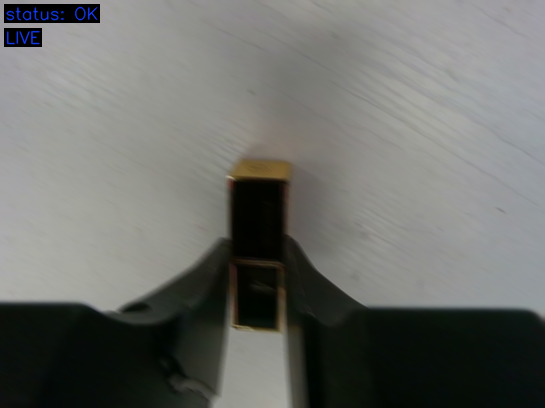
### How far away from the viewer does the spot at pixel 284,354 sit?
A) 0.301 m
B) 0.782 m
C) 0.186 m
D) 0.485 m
C

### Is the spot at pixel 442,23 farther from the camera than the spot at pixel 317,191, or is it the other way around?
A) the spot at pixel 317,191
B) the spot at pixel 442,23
A

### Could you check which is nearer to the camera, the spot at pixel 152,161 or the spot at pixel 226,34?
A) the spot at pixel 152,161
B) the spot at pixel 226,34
B

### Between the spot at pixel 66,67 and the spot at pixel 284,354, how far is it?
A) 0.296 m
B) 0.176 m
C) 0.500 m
B

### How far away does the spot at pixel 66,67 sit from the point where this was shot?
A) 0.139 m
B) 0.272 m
A

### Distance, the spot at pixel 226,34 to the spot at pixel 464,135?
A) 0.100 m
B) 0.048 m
A

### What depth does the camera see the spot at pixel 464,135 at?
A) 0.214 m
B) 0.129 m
B

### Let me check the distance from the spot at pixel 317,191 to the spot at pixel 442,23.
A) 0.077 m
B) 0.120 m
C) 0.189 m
A

